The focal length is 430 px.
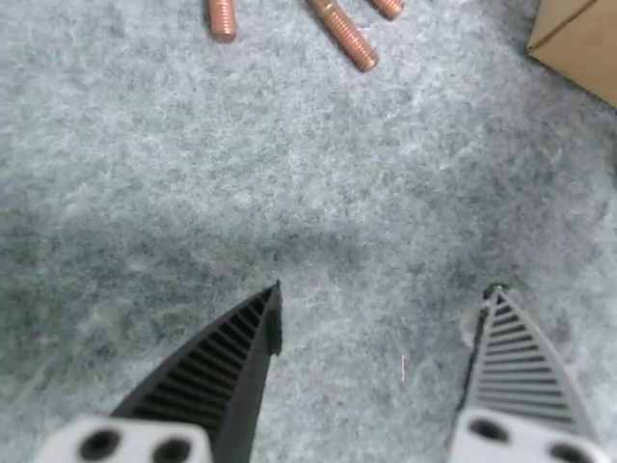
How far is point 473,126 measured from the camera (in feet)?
0.642

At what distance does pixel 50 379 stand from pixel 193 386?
0.227 feet

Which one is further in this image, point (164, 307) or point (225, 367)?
point (164, 307)

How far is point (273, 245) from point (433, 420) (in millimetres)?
86

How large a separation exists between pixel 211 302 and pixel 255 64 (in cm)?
9.6

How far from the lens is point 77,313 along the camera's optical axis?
0.451ft

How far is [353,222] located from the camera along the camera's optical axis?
0.169 metres

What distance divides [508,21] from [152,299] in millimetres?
210

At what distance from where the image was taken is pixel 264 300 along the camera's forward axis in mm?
123

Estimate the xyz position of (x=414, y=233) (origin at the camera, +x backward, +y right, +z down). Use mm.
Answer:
(-175, 43, 1)

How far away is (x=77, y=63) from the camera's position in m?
0.157

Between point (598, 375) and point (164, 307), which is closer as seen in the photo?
point (164, 307)

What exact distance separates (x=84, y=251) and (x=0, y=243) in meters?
0.024

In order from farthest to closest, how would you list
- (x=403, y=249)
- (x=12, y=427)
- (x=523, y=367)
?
(x=403, y=249), (x=12, y=427), (x=523, y=367)

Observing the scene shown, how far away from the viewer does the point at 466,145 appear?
19.2 centimetres

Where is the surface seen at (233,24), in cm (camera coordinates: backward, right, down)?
(-17.2, -2.9, -8.1)

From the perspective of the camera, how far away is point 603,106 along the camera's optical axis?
21.9 centimetres

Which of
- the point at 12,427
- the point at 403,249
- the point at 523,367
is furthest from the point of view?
the point at 403,249

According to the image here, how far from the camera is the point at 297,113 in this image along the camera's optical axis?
17.5cm

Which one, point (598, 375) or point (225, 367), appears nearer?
point (225, 367)

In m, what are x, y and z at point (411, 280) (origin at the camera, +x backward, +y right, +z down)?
(-0.170, 0.040, 0.019)

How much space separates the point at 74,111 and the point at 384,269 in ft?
0.411

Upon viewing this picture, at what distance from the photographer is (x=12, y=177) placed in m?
0.142
